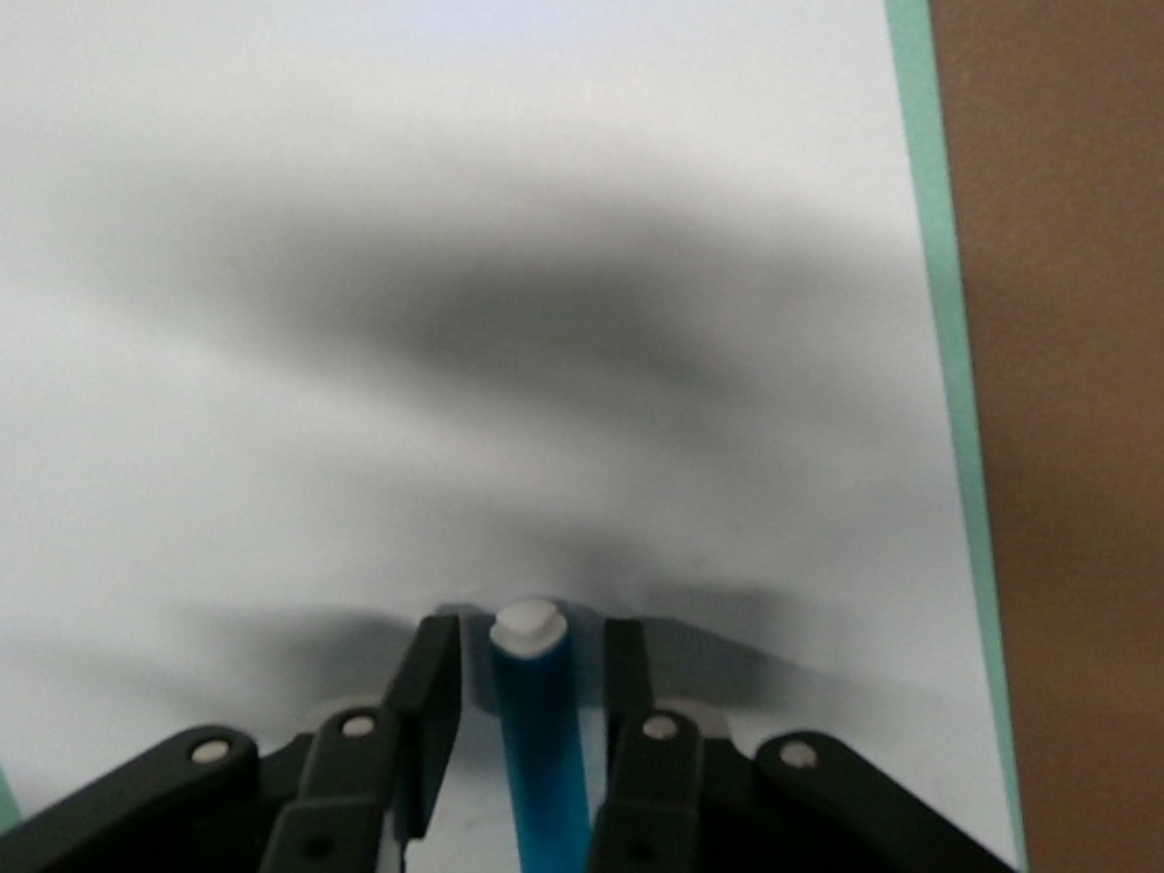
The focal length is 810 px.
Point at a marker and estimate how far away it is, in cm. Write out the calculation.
Position in the image: (540, 759)
Edge pixels: (503, 740), (580, 734)
Size in pixels = √((580 - 503)² + (740 - 734)²) = 77 px
Real size ≈ 1.5 cm
Depth = focal length · real size / size in pixels = 810 · 1.5 / 77 = 15.8 cm
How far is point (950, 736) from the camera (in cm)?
16.9
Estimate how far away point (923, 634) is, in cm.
16.4
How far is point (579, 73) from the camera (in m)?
0.144
